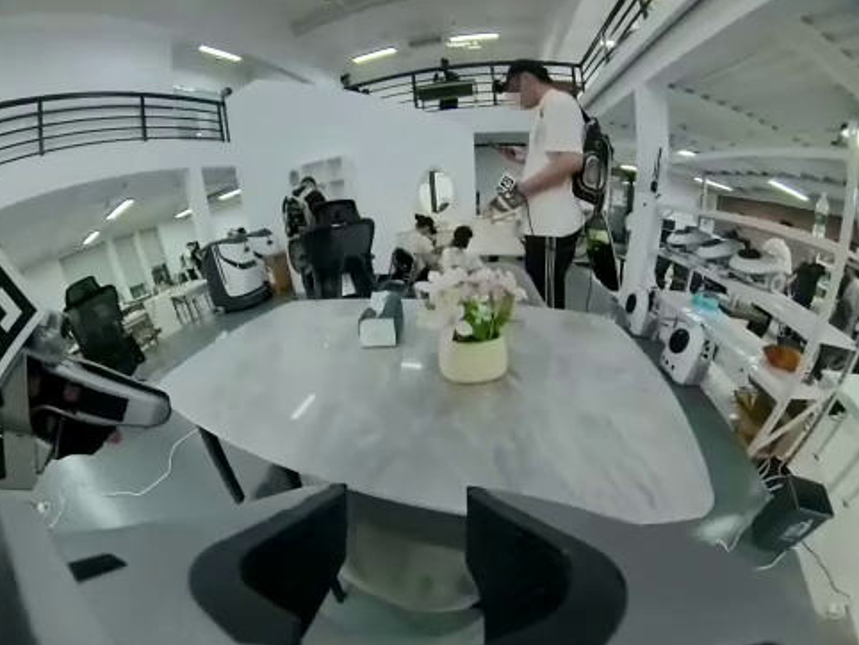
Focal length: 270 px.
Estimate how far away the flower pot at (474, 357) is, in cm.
46.5
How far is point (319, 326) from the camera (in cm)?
76.6
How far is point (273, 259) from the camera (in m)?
3.763
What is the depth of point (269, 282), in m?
3.875
